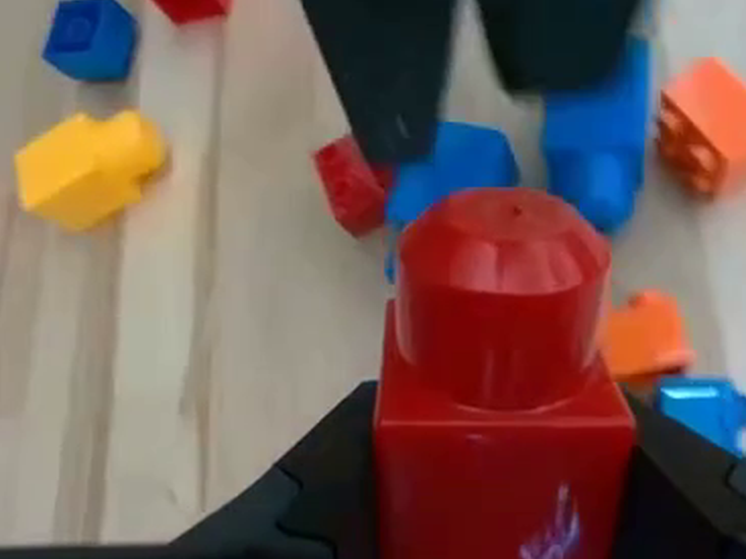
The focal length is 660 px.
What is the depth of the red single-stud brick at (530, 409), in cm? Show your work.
Physical size ≈ 3.1 cm
Edge pixels: (377, 409), (629, 409)
Size in the image = 629 - 377 = 252 px
Depth = focal length * physical size / size in the image = 660 * 3.1 / 252 = 8.1 cm
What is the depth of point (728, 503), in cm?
6.6
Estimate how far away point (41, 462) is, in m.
0.275
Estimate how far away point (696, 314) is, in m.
0.212
